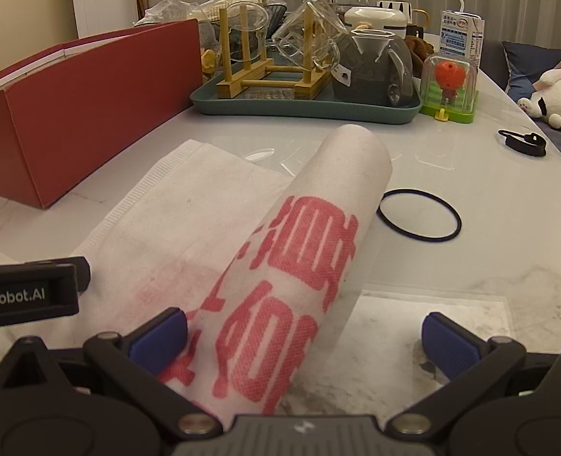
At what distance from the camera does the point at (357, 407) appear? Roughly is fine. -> Around 0.13m.
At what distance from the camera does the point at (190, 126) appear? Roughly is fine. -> Around 0.37m.
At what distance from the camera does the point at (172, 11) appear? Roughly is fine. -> Around 0.56m.
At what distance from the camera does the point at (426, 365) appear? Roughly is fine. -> Around 0.14m.
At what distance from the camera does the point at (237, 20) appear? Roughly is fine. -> Around 0.43m.
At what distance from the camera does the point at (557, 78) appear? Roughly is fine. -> Around 1.21m.
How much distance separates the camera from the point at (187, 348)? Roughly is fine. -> Around 0.13m.
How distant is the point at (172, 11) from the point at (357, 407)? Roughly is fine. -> Around 0.67m.
